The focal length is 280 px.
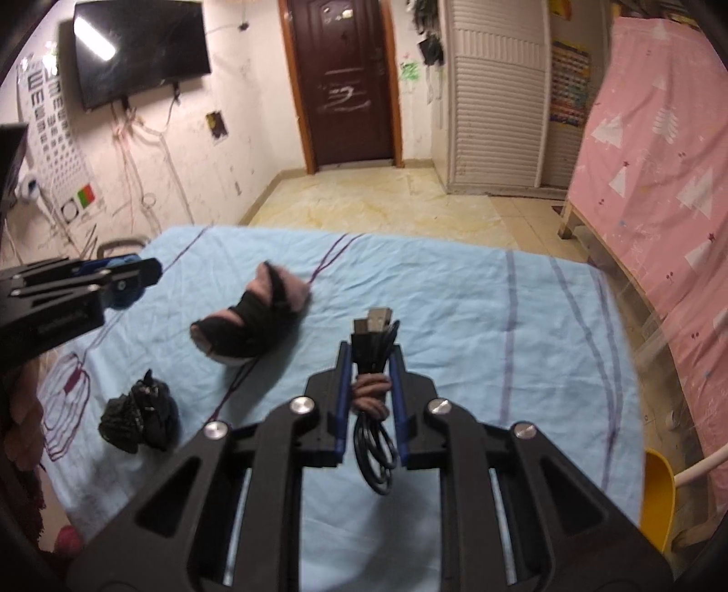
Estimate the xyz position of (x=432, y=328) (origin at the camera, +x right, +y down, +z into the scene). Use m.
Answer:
(0.044, 0.029, 0.189)

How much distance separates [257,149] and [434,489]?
8.011ft

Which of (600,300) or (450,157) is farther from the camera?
(450,157)

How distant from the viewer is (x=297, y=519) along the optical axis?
0.047 metres

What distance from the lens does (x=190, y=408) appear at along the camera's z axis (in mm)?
152

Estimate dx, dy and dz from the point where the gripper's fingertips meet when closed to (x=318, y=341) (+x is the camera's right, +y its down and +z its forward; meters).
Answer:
(-0.036, 0.001, 0.061)

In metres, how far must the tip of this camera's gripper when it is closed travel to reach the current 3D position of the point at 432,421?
0.058

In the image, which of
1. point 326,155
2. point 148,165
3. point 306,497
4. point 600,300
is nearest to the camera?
point 306,497

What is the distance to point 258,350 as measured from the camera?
0.547 feet

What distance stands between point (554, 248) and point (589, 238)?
9.49 inches

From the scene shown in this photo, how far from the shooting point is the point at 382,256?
0.250m

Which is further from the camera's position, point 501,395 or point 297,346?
point 297,346

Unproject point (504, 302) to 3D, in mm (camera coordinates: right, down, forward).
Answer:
(103, 11, 196)

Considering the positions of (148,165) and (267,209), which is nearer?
(148,165)

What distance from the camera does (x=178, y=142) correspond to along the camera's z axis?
1050 millimetres

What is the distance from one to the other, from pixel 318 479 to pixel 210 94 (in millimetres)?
1954

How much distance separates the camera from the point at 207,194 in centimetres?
138.3

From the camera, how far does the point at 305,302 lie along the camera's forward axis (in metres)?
0.219

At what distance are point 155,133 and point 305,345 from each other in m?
1.393

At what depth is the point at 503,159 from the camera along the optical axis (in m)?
1.690

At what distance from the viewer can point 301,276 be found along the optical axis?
0.793 ft

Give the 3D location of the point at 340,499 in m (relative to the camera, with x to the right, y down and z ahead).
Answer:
(-0.014, 0.109, 0.113)

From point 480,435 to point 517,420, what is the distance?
0.097 metres

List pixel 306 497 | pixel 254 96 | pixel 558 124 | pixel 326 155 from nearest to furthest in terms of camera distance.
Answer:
pixel 306 497 → pixel 558 124 → pixel 254 96 → pixel 326 155

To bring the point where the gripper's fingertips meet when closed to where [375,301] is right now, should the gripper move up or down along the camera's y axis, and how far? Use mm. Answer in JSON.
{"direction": "up", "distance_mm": 26}

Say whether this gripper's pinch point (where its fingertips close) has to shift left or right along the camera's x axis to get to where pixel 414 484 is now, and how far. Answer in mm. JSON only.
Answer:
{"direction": "right", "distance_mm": 22}

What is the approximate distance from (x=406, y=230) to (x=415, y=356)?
1512mm
